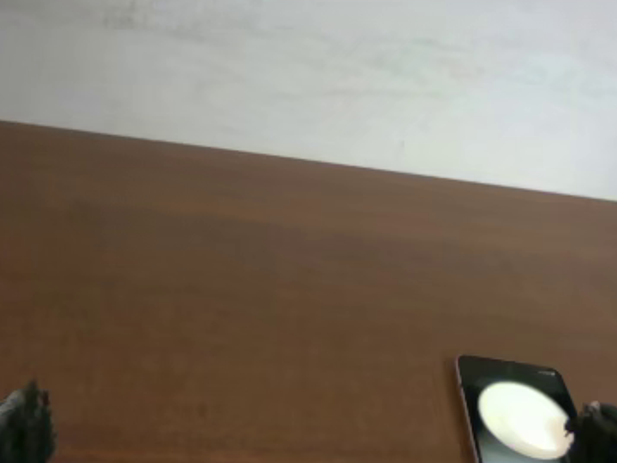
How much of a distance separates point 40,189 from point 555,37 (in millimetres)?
517

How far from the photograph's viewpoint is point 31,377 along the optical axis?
12.25 inches

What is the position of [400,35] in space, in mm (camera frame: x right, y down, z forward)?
(93, -198, 565)

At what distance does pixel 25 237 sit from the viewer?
0.423 meters

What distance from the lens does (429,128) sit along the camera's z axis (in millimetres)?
612

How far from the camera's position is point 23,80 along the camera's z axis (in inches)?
22.83

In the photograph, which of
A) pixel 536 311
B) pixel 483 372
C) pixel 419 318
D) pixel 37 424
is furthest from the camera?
pixel 536 311

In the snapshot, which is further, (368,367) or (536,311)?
(536,311)

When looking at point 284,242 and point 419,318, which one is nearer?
point 419,318

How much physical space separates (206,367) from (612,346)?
299 mm

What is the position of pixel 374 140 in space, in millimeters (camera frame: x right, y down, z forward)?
(73, -100, 618)

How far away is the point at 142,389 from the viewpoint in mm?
315

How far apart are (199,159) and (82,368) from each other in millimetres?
304

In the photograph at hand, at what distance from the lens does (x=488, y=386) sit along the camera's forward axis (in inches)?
13.64

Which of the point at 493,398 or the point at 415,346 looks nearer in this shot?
the point at 493,398

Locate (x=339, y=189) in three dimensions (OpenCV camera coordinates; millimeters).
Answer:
(32, -43, 573)

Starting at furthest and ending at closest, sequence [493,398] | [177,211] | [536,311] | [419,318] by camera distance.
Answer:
[177,211]
[536,311]
[419,318]
[493,398]

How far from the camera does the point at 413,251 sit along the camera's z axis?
0.491 metres

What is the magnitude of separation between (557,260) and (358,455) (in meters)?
0.312

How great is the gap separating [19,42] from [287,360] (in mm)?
437

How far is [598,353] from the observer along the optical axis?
40.2 cm

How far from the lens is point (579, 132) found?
2.023 feet

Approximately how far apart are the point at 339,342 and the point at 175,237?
0.541ft
